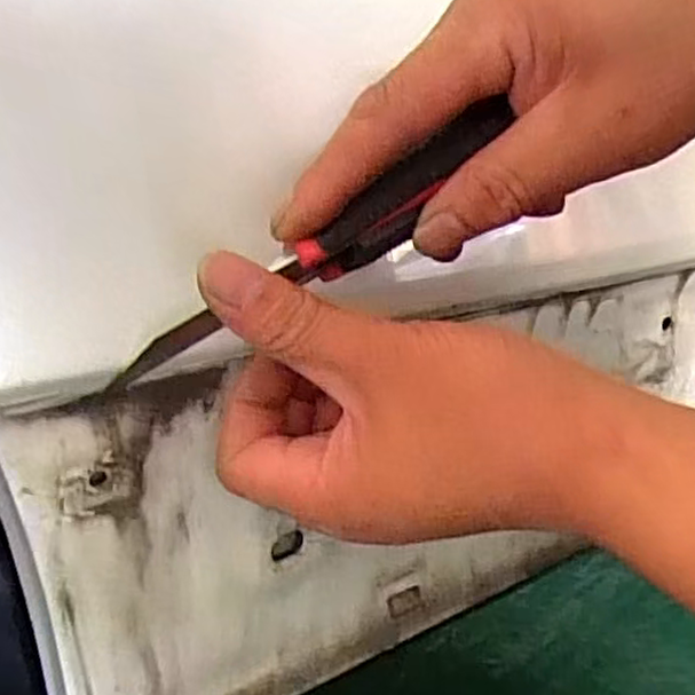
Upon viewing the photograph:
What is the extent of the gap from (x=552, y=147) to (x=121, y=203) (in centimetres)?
15.6

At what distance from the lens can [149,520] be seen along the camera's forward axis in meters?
0.302

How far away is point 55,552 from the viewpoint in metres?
0.281

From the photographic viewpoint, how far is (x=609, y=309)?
1.396 ft

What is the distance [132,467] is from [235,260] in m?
0.091

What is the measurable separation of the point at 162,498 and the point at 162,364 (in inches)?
2.23

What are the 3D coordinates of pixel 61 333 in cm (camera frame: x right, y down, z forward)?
(-10.9, -0.5, 30.9)

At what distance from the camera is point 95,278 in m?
0.308

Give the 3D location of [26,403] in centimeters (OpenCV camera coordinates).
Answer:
(-10.2, 1.8, 25.9)

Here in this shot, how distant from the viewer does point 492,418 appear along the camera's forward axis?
235mm

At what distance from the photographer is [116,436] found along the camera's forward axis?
0.937 ft

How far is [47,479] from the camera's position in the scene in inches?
10.85

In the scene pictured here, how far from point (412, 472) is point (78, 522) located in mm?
124

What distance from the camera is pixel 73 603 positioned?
0.959ft

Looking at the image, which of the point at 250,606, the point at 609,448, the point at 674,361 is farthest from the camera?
the point at 674,361

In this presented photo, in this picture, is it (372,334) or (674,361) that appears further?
(674,361)

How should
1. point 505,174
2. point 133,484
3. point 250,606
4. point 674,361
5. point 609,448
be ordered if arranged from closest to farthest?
point 609,448, point 505,174, point 133,484, point 250,606, point 674,361

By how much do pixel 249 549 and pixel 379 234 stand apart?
0.148 meters

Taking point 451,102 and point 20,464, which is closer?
point 451,102

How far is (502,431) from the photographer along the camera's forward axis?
9.21 inches

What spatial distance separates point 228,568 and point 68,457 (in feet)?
0.297

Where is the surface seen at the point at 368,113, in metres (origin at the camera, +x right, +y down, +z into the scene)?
(0.006, -0.071, 0.242)

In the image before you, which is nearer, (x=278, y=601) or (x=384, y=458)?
(x=384, y=458)
